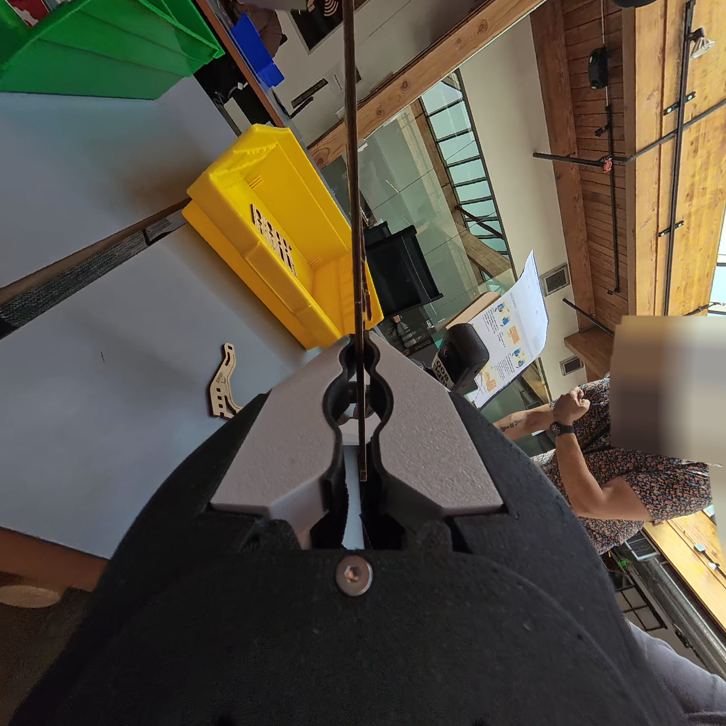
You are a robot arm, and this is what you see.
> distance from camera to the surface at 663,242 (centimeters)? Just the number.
331.6
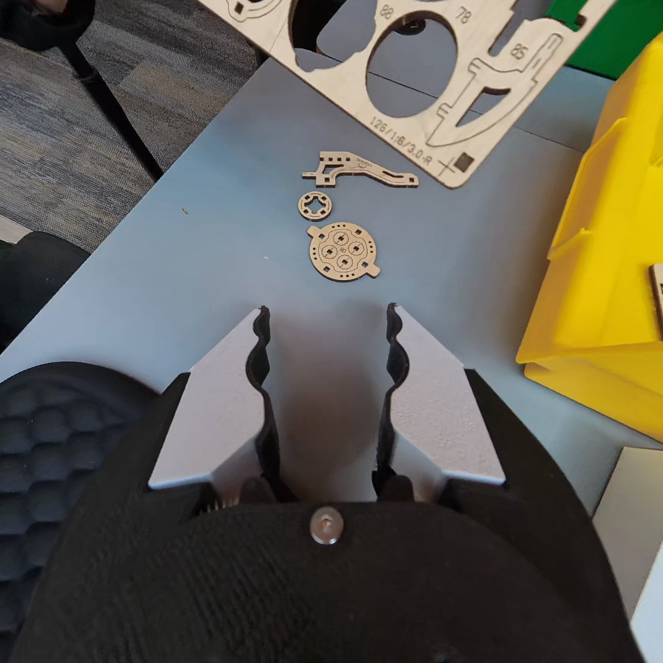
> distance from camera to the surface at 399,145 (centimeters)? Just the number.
8.6
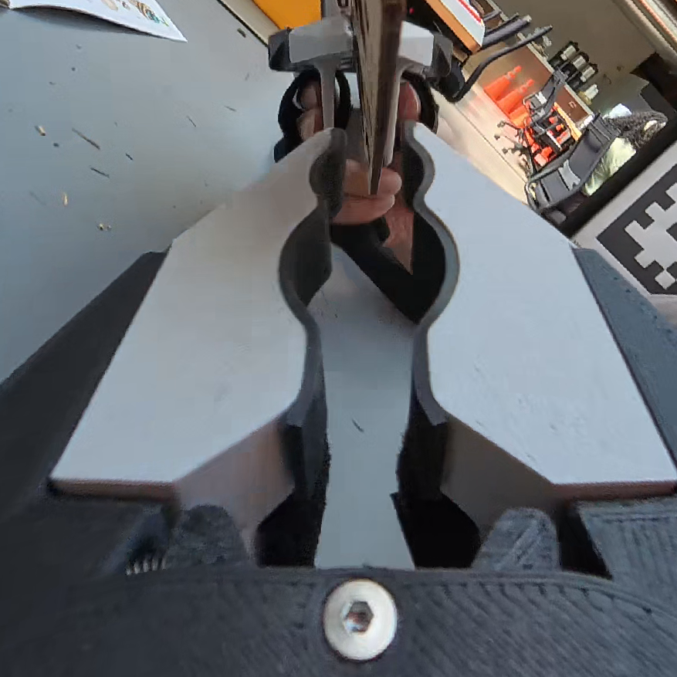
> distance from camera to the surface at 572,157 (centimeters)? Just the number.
350.7
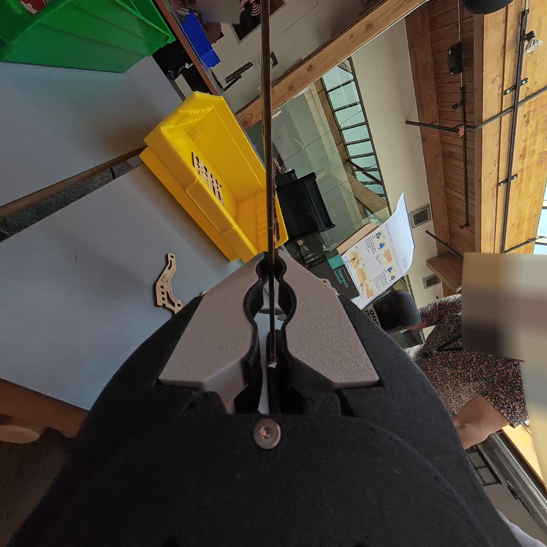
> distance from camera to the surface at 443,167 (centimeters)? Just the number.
426.6
